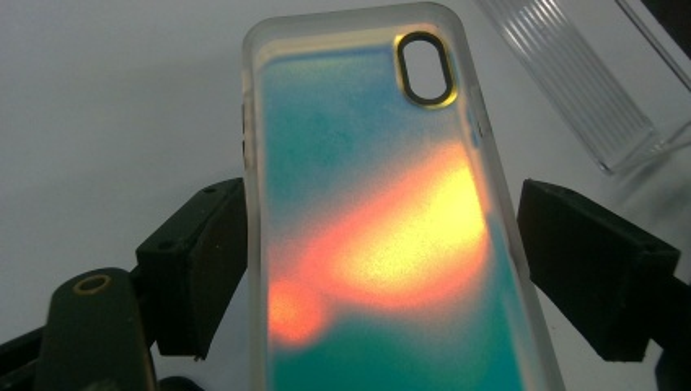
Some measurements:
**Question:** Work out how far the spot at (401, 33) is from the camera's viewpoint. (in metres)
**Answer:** 0.101 metres

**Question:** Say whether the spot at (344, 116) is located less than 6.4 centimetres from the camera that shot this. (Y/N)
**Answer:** N

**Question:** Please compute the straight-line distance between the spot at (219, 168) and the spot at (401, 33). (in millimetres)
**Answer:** 115 millimetres

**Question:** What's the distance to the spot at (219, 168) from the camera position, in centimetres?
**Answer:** 17.7 centimetres

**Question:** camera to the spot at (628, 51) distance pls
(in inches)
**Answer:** 13.0 inches

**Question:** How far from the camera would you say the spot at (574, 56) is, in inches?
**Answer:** 11.9 inches

